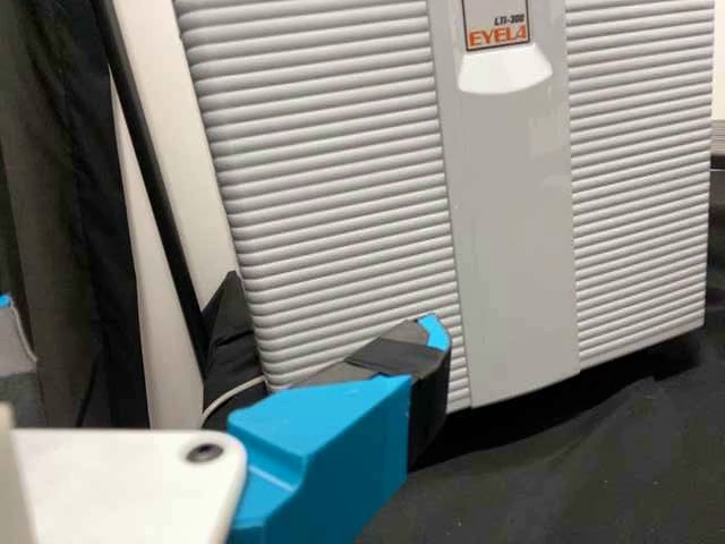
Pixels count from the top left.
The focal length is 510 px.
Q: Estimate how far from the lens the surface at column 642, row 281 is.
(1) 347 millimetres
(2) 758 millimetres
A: (1) 347 millimetres
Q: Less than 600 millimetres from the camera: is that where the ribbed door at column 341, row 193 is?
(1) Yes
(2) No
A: (1) Yes
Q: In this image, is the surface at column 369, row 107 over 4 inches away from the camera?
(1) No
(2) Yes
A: (2) Yes
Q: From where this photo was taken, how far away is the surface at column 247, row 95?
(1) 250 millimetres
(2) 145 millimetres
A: (1) 250 millimetres
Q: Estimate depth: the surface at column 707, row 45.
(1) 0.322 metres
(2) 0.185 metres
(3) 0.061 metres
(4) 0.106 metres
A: (1) 0.322 metres
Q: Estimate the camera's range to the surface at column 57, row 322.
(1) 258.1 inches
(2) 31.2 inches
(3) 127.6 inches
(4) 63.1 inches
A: (2) 31.2 inches
